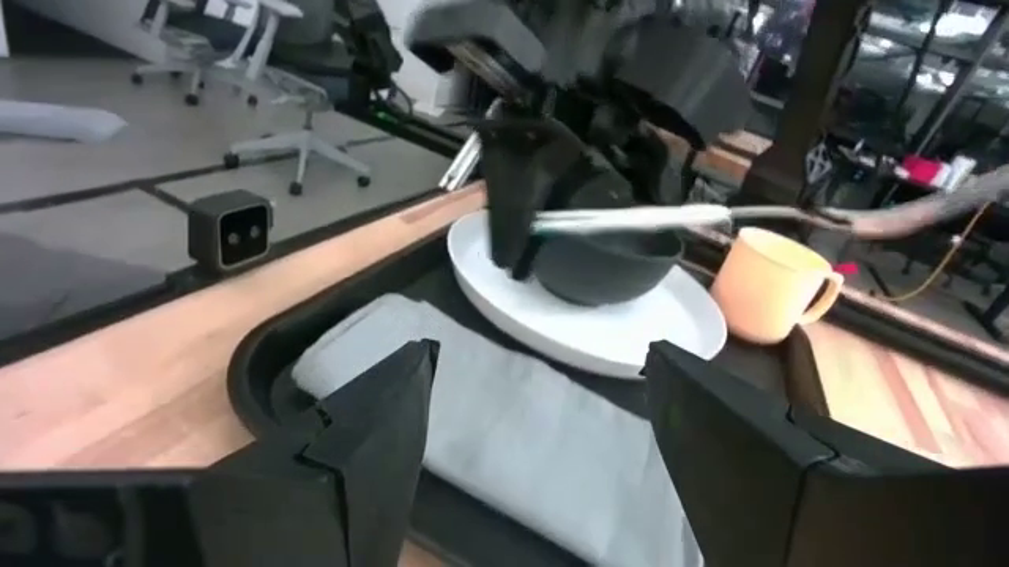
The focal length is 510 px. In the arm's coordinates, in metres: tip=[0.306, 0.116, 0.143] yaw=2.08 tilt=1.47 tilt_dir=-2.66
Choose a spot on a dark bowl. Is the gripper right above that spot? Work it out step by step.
Dark bowl: pixel (591, 268)
Where the gripper would land: below the picture
Error right in the picture ~ 0.082 m
Error up in the picture ~ 0.268 m
Picture right, in the arm's axes = (cos(yaw), sin(yaw)) = (cos(2.08), sin(2.08)) = (-0.487, 0.873)
Picture up, in the arm's axes = (-sin(yaw), cos(yaw)) = (-0.873, -0.487)
Move = error right * picture right + error up * picture up = 0.082 * (-0.487, 0.873) + 0.268 * (-0.873, -0.487) = (-0.274, -0.059) m
Goal = tip + move = (0.306, 0.116) + (-0.274, -0.059) = (0.032, 0.057) m
Distance to move = sqrt((-0.274)**2 + (-0.059)**2) = 0.280 m
Lined up (within 0.02 m)? 0.280 >= 0.02, so no
